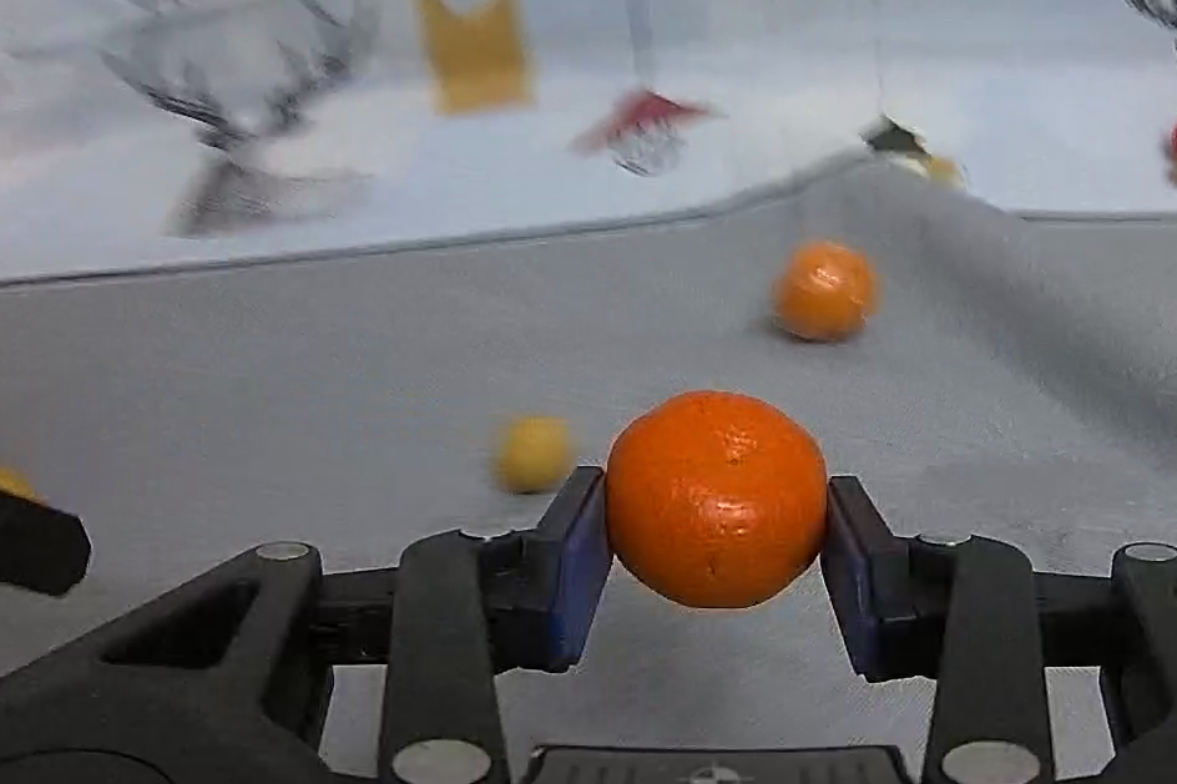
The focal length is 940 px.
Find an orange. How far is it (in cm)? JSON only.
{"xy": [716, 496], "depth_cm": 12.3}
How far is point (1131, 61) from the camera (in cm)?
50.7
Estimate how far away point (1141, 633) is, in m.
0.075
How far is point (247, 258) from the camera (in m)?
0.427
